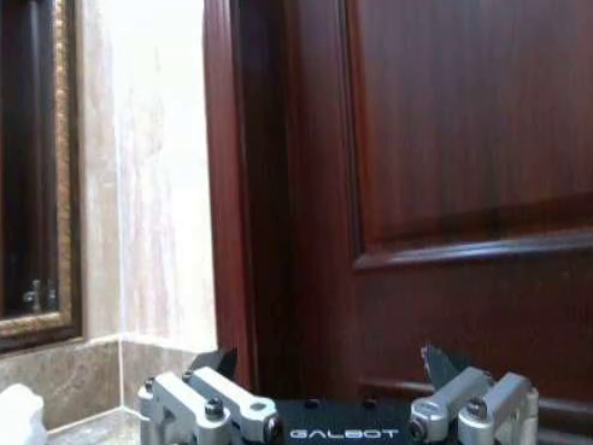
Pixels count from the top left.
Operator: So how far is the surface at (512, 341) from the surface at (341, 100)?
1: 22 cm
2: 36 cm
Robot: 2: 36 cm
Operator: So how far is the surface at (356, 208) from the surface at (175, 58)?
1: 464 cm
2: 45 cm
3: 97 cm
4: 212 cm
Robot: 2: 45 cm
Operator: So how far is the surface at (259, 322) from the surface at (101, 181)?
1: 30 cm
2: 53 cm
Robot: 2: 53 cm
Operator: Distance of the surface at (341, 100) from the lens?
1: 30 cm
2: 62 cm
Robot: 2: 62 cm
